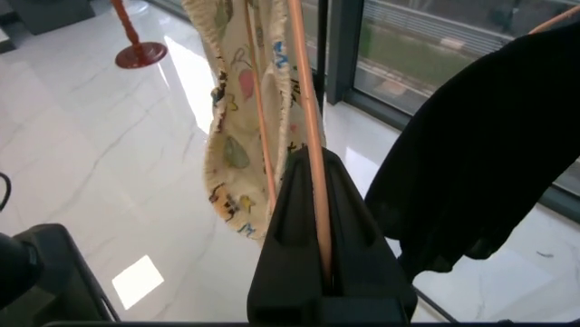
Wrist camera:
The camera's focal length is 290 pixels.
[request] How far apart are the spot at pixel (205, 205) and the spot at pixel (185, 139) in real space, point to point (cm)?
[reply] 45.6 cm.
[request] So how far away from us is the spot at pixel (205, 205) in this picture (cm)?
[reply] 126.3 cm.
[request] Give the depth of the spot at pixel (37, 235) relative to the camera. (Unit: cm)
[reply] 39.5 cm.
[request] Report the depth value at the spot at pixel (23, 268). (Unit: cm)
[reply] 34.8 cm.
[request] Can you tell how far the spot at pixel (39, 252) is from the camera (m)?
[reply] 0.378 m.
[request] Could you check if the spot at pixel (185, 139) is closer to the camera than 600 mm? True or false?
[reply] False.
